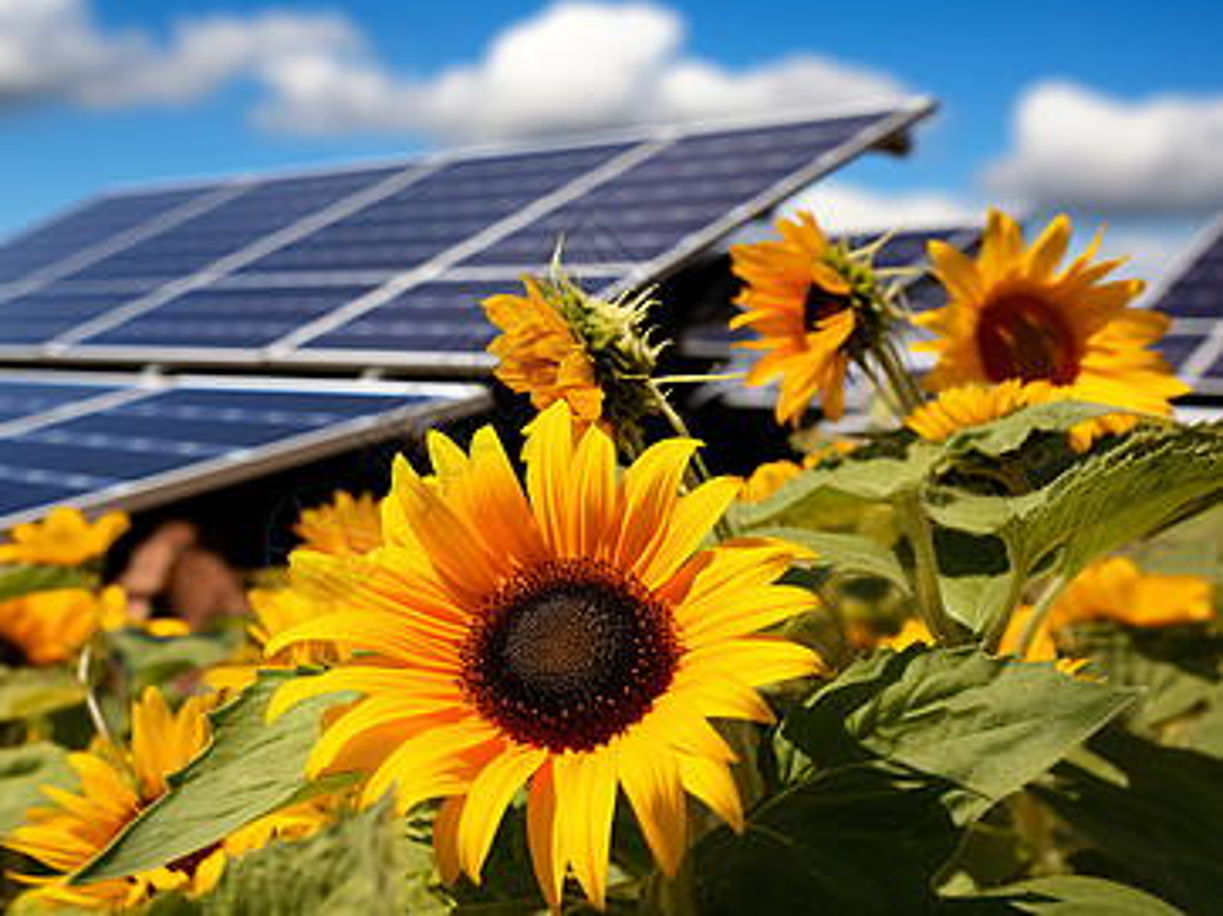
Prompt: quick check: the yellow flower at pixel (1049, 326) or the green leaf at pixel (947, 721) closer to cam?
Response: The green leaf

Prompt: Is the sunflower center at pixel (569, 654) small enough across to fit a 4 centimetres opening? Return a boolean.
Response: False

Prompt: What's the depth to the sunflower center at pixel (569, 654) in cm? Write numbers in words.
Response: Sixty-five centimetres

